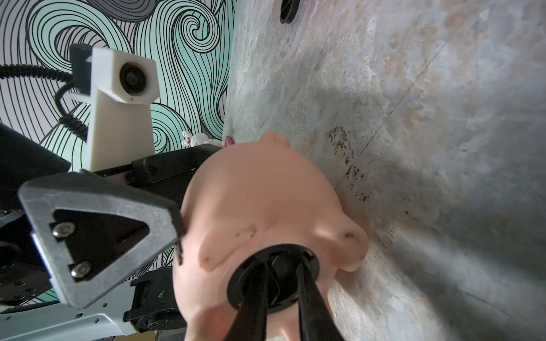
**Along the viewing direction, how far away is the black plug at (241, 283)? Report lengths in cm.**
8.7 cm

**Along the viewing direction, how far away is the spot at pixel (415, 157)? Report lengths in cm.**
9.3 cm

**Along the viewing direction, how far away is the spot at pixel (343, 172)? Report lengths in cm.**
13.2 cm

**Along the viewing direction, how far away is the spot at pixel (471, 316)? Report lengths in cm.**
7.2 cm

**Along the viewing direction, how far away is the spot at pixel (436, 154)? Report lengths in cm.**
8.6 cm

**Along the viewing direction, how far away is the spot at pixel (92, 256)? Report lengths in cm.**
10.1 cm

